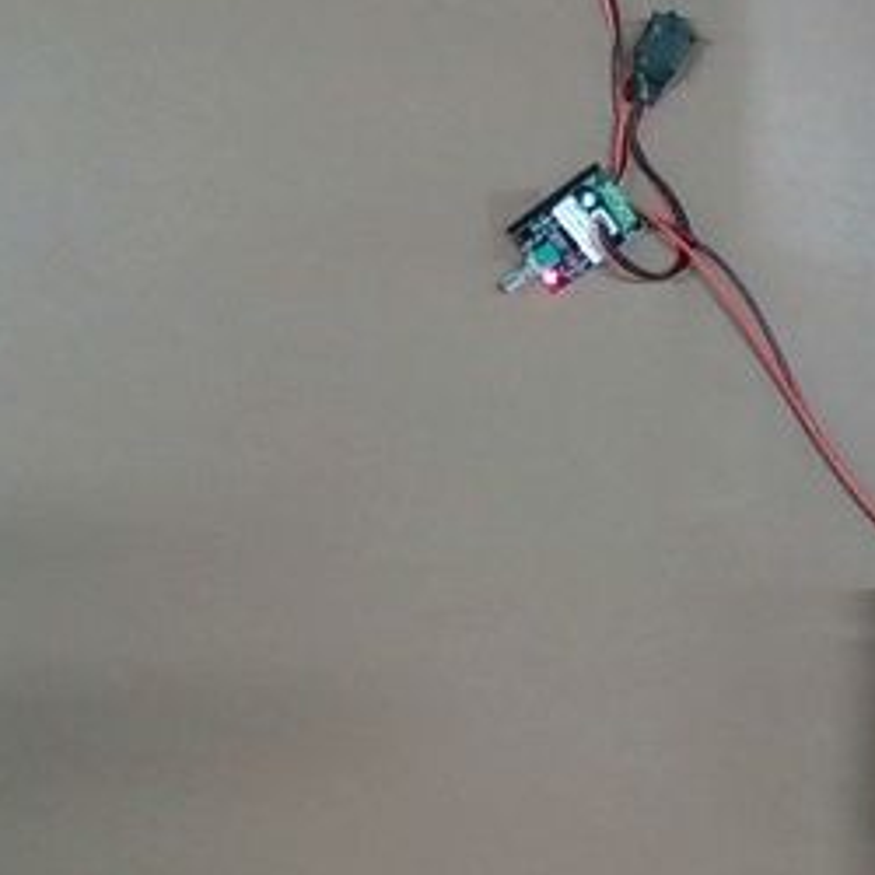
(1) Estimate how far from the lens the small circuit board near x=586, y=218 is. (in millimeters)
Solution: Looks like 583 millimeters.
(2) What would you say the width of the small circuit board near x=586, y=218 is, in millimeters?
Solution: It's about 36 millimeters across.
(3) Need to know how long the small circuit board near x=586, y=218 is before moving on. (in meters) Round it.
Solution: That's around 0.06 meters.
